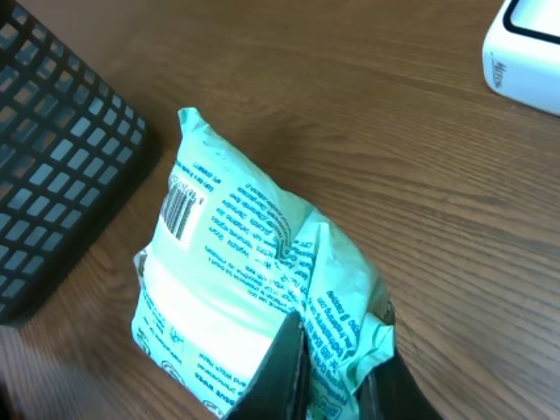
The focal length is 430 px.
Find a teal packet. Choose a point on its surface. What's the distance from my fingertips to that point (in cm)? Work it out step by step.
Where the fingertips would meet: at (331, 337), depth ~ 9.5 cm
Teal packet: at (247, 260), depth ~ 10.4 cm
Ahead = object depth - fingertip depth = 10.4 - 9.5 = 0.9 cm
Right of the fingertips ~ -2.1 cm
Down from the fingertips ~ -1.6 cm
Distance = sqrt(ahead**2 + right**2 + down**2) = sqrt(0.9**2 + (-2.1)**2 + (-1.6)**2) = 2.8 cm
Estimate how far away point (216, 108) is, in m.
0.618
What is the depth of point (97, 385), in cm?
46.5
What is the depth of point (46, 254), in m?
0.552
